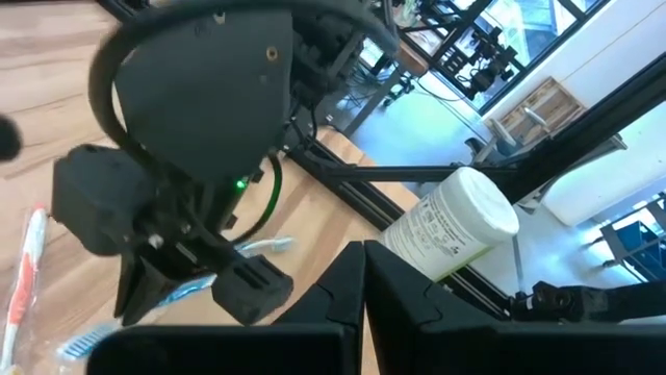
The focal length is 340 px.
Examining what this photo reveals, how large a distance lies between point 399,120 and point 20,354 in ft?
9.76

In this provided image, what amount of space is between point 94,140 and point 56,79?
0.351ft

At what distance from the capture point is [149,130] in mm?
135

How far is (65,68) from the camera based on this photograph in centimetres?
44.9

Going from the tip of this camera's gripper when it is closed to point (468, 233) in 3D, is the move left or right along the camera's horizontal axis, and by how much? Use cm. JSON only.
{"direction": "right", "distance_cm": 14.8}

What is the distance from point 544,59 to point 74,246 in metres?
4.62

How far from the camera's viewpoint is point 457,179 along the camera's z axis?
416mm

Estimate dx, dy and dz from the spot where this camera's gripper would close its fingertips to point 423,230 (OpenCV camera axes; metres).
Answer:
(0.103, 0.032, 0.324)

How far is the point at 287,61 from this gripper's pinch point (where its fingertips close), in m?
0.08

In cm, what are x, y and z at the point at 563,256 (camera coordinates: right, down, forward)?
(228.0, 65.9, 333.5)

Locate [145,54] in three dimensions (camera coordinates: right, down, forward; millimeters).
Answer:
(-73, -52, 128)

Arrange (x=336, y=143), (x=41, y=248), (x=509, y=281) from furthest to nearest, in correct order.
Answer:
(x=509, y=281) → (x=336, y=143) → (x=41, y=248)

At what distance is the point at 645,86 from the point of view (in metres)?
0.39

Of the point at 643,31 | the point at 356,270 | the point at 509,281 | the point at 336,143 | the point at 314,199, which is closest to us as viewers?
the point at 356,270

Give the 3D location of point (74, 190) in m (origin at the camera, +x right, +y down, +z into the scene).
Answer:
(-0.123, 0.000, 0.157)

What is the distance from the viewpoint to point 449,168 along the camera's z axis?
517 millimetres

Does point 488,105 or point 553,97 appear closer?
point 553,97

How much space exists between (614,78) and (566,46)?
1.956 ft

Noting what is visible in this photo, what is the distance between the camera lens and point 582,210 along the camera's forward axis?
364.0 centimetres

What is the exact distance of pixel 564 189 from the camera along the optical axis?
3.63 m

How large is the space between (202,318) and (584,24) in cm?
461.3

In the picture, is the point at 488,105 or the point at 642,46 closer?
the point at 642,46

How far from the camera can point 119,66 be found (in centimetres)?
12.8

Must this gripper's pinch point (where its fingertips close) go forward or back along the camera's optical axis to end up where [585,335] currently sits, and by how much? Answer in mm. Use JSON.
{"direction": "back", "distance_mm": 75}

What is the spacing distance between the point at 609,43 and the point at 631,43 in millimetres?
175

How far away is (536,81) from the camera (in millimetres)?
3918

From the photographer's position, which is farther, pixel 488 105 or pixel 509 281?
pixel 488 105
